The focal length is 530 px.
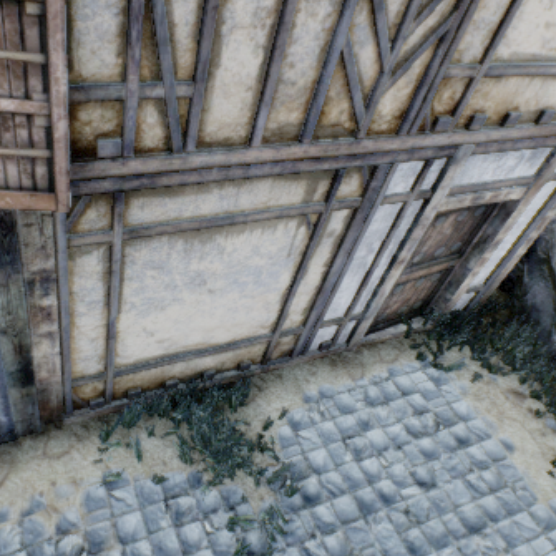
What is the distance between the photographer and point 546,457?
21.0ft

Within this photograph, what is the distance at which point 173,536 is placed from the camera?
4697 millimetres

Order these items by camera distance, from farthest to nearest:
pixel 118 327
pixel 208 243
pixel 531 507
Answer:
pixel 531 507 → pixel 118 327 → pixel 208 243

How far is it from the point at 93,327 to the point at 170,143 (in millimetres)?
1818

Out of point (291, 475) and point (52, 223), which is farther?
point (291, 475)

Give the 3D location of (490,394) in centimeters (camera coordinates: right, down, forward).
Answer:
(253, 140, 685)

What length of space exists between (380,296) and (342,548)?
253cm

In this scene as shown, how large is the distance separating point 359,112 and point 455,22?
2.68ft

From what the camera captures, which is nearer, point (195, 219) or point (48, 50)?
point (48, 50)

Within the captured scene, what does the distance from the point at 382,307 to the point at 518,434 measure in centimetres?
209

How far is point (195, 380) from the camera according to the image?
559 centimetres

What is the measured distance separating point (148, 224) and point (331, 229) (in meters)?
1.76

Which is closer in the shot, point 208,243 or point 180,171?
point 180,171

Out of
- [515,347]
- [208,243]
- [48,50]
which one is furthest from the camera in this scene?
[515,347]

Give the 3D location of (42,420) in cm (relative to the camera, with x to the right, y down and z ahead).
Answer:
(-229, 138, 495)

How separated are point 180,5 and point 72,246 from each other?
1.71 m

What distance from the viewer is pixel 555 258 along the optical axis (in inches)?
295

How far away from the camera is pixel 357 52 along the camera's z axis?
3487mm

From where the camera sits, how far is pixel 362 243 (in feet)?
17.0

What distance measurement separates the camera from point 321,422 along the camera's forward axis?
5.92 meters

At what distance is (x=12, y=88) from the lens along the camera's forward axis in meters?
2.24

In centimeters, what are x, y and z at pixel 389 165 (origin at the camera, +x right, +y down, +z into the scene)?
(88, -93, 444)

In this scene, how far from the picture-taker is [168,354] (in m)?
5.09
